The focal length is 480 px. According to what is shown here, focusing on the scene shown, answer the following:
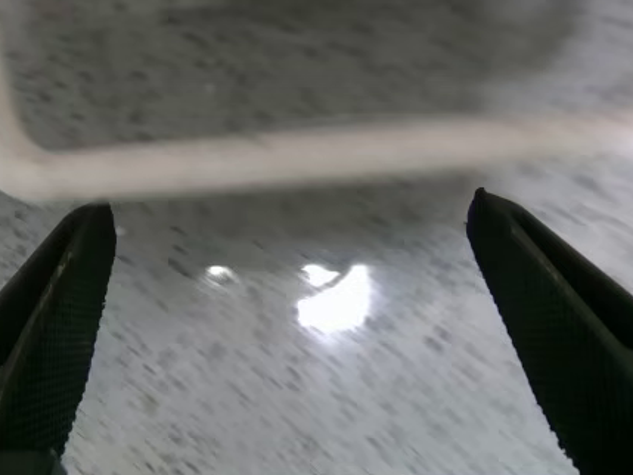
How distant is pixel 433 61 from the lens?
0.133 meters

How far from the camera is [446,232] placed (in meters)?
0.149

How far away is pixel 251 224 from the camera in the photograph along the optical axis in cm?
14.1

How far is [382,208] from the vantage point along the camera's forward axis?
0.472ft

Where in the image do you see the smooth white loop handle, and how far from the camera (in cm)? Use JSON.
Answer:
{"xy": [292, 143], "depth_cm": 13.5}

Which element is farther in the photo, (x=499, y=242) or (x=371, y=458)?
(x=371, y=458)

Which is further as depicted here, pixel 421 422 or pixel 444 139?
pixel 421 422

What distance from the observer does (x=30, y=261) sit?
8.4cm

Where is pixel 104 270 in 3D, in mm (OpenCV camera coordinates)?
(-49, 8, 105)

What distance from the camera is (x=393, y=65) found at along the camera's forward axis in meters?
0.132

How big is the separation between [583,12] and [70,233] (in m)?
0.140

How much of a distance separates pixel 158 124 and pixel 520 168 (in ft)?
0.341

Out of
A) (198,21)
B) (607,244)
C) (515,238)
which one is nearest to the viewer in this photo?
(515,238)

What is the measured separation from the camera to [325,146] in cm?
13.6

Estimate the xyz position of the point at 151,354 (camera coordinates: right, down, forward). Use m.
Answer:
(-0.054, 0.038, 0.150)

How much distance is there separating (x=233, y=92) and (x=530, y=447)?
15.7cm

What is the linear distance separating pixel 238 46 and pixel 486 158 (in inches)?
3.02

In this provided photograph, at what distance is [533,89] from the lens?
0.454ft
